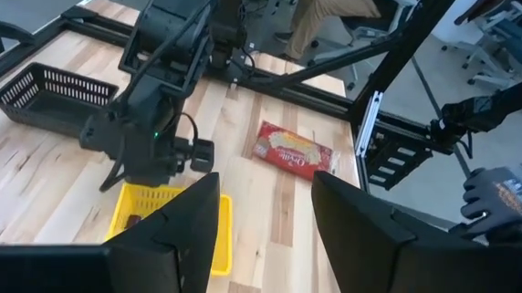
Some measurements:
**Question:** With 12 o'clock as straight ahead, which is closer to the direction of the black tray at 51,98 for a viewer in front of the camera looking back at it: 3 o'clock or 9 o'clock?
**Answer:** 3 o'clock

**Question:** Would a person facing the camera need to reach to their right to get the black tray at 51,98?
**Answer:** yes

